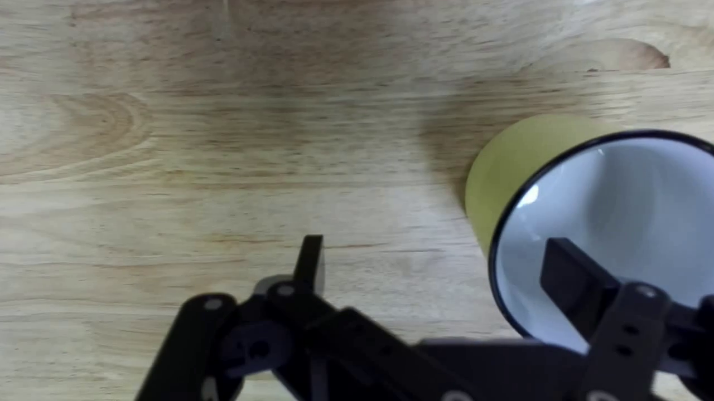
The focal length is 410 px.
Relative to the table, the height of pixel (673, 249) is 6 cm.
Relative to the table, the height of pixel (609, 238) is 2 cm.
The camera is 23 cm above the table.
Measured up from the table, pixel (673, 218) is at 5 cm.
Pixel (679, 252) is 6 cm above the table.
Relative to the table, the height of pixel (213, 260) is 0 cm.
